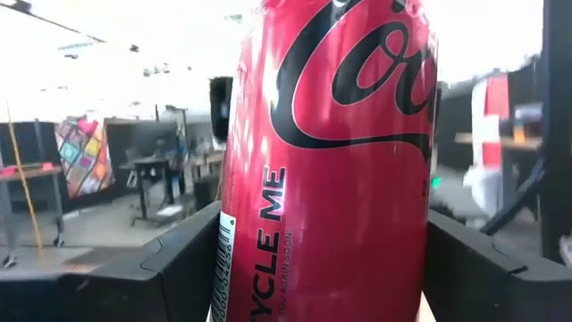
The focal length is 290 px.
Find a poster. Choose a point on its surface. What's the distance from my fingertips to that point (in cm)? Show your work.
Where the fingertips would meet: at (315, 214), depth ≈ 11.0 cm
Poster: at (82, 154), depth ≈ 377.2 cm
Forward = object depth − fingertip depth = 377.2 − 11.0 = 366.2 cm
Right of the fingertips ≈ -271.9 cm
Down from the fingertips ≈ -14.2 cm
Straight-line distance = √(forward² + right² + down²) = √(366.2² + (-271.9)² + (-14.2)²) = 456.3 cm
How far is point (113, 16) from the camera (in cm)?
340.6
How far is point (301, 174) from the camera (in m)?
0.072
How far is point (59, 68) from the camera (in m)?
3.682
